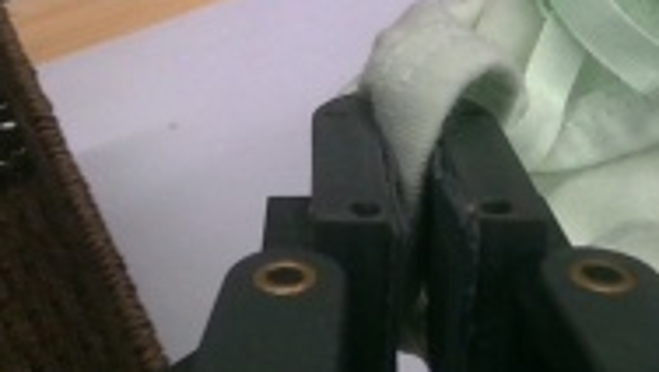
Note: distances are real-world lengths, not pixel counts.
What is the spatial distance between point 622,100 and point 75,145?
0.326 meters

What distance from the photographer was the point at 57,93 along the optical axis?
413 mm

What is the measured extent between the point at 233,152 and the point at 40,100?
15.4 centimetres

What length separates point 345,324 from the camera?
0.226 ft

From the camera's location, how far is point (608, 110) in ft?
0.373

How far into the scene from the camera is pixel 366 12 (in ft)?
1.516

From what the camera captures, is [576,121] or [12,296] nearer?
[576,121]

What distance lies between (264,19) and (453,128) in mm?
374

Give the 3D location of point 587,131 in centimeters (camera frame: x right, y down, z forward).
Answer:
(3.9, -0.8, 11.5)

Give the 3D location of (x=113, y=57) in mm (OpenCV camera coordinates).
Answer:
(-124, -74, 431)

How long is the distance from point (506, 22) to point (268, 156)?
0.273 meters

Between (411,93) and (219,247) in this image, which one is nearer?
(411,93)

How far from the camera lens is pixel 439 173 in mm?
89

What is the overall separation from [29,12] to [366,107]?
437mm

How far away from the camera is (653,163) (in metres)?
0.110

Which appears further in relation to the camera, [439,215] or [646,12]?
[646,12]

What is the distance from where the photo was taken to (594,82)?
11.7 centimetres

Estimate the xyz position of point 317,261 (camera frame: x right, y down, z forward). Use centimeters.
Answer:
(-0.1, 0.7, 7.5)

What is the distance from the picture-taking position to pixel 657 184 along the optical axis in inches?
4.27

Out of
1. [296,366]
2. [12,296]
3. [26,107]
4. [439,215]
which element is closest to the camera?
[296,366]

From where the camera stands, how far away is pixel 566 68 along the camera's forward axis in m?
0.117

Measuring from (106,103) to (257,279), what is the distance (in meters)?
0.358

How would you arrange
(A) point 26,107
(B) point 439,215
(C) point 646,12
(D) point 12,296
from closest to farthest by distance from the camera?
1. (B) point 439,215
2. (C) point 646,12
3. (A) point 26,107
4. (D) point 12,296
